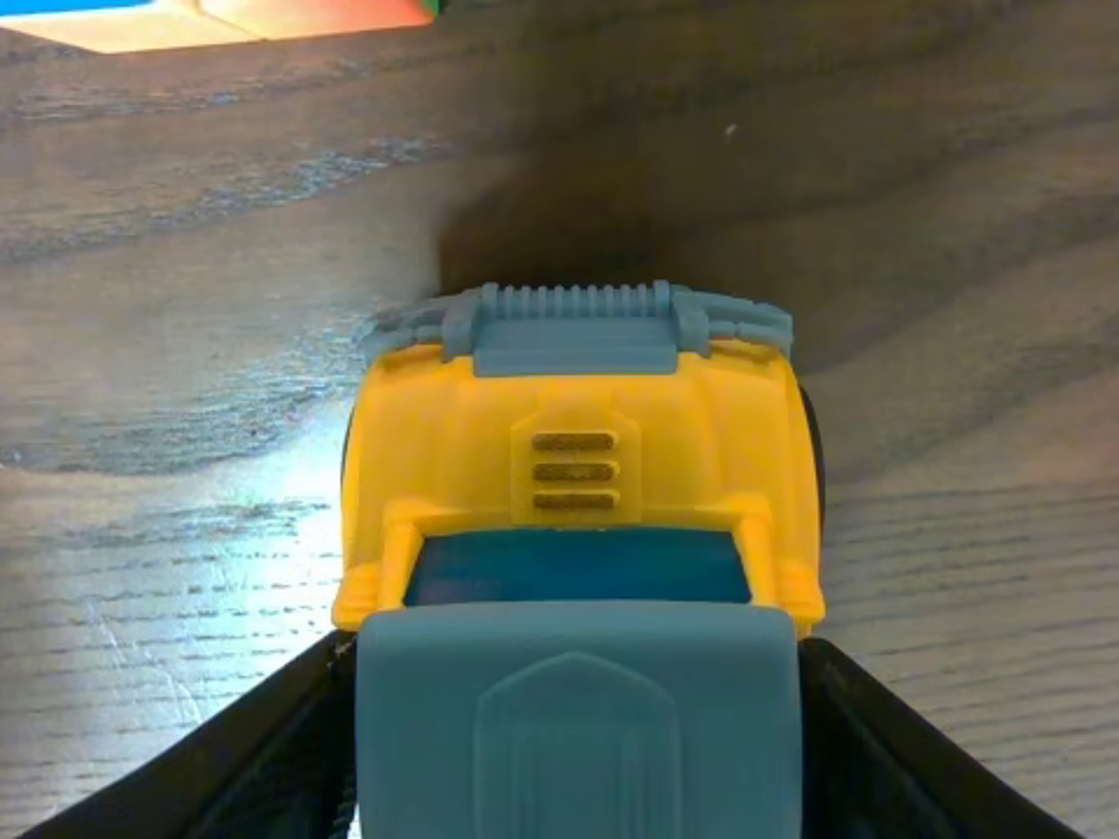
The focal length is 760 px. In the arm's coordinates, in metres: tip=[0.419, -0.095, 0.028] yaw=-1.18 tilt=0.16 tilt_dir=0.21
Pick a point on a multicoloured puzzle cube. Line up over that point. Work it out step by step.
Multicoloured puzzle cube: pixel (113, 33)
Spot straight below the gripper: (570, 555)
Offset right in the image ≈ -0.064 m
Offset up in the image ≈ 0.081 m
Image right, in the arm's axes = (cos(yaw), sin(yaw)) = (cos(-1.18), sin(-1.18)) = (0.381, -0.925)
Image up, in the arm's axes = (-sin(yaw), cos(yaw)) = (0.925, 0.381)
Move = offset right * image right + offset up * image up = -0.064 * (0.381, -0.925) + 0.081 * (0.925, 0.381) = (0.051, 0.090) m
Target = tip + move = (0.419, -0.095) + (0.051, 0.090) = (0.470, -0.005) m
Length of the move = sqrt(0.051^2 + 0.090^2) = 0.103 m
Lined up to begin with (within 0.02 m)? 0.103 >= 0.02, so no
